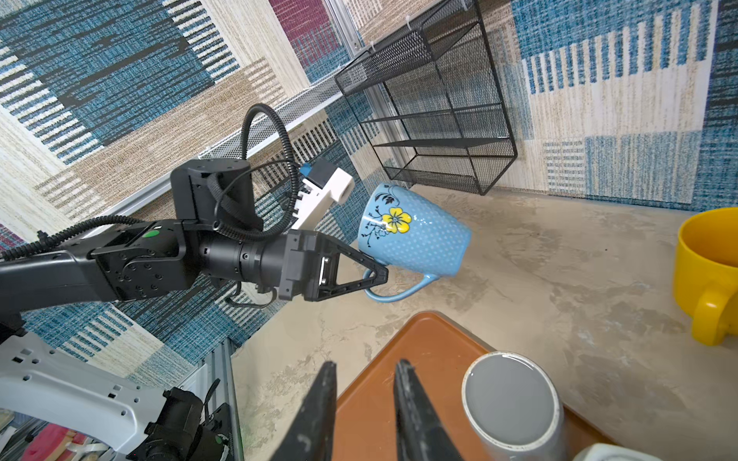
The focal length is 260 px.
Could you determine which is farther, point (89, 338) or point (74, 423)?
point (89, 338)

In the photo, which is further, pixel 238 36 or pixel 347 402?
pixel 238 36

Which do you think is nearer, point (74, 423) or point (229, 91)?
point (74, 423)

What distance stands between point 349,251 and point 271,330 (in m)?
0.48

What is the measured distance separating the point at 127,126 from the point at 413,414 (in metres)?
0.74

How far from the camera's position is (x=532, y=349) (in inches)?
13.88

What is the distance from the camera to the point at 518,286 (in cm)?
42.7

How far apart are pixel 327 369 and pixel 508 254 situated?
1.566ft

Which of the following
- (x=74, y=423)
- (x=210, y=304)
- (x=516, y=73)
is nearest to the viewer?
(x=74, y=423)

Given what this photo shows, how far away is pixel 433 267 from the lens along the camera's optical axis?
0.26 meters

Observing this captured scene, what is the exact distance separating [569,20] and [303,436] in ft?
1.82

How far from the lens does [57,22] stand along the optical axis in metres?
0.46

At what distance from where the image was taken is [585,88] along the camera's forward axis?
1.377ft

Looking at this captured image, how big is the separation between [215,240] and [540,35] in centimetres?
55.0

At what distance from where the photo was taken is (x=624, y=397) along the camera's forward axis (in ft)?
0.92

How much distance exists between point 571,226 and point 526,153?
0.17 metres

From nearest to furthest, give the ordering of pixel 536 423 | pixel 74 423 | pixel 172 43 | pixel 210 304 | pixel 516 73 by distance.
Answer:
1. pixel 536 423
2. pixel 74 423
3. pixel 516 73
4. pixel 172 43
5. pixel 210 304

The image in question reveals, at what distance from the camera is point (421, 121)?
72.5cm

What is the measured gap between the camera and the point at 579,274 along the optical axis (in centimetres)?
39.4

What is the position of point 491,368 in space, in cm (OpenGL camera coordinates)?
(11.5, -12.1, -24.9)

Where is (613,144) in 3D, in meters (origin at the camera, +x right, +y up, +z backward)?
(0.401, 0.132, -0.434)

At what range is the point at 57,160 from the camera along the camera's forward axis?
498 mm

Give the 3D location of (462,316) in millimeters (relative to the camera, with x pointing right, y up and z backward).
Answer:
(154, -133, -436)
